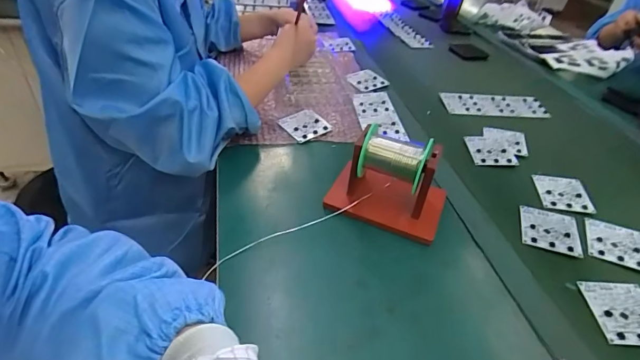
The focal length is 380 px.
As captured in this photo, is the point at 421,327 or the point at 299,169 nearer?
the point at 421,327

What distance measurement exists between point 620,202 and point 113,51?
2.694 feet

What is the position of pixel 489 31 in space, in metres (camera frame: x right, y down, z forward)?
(0.510, -0.448, 1.151)

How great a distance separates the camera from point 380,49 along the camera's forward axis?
3.547 feet

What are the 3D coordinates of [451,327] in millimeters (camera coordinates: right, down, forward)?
(130, 145, 376)

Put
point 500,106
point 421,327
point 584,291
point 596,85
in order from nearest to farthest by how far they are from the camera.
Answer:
point 421,327
point 584,291
point 500,106
point 596,85

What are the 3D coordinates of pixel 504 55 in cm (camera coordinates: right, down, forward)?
(47.8, -32.3, 99.1)

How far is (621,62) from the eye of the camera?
97.9 centimetres

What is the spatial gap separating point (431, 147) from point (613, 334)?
26.1 cm

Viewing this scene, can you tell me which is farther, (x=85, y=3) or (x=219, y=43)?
(x=219, y=43)

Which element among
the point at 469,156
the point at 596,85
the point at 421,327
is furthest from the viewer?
the point at 596,85

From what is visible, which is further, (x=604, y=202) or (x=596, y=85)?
(x=596, y=85)

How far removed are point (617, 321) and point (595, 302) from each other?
0.079ft

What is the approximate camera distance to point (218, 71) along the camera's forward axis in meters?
0.54

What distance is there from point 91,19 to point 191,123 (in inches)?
6.46

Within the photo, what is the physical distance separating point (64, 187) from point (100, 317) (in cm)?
55.9

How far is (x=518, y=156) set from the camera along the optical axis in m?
0.63

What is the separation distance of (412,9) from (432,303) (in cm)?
123.5

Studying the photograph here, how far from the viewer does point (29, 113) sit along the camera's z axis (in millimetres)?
1241

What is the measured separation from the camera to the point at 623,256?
46.7cm

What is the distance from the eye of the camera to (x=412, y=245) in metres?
0.45

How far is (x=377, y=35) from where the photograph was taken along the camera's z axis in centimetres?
111.9

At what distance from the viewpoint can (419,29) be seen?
3.843ft
